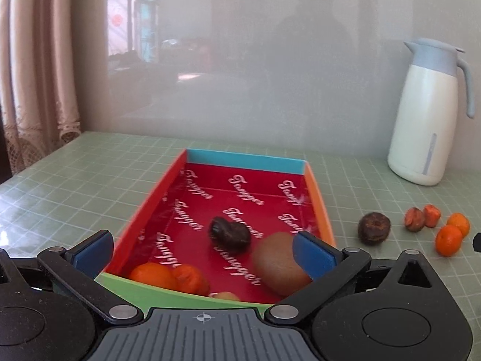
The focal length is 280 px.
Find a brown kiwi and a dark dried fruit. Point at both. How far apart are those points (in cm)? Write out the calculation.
Brown kiwi: pixel (279, 264), depth ≈ 20.6 cm
Dark dried fruit: pixel (229, 233), depth ≈ 25.0 cm
Difference across the image ≈ 4.1 cm
Depth difference = 25.0 − 20.6 = 4.4 cm
Total distance = √(difference across the image² + depth difference²) = √(4.1² + 4.4²) = 6.0 cm
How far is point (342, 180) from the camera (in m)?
0.419
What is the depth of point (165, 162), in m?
0.470
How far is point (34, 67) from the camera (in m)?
0.535
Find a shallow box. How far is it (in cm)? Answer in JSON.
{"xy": [319, 203], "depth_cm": 25.9}
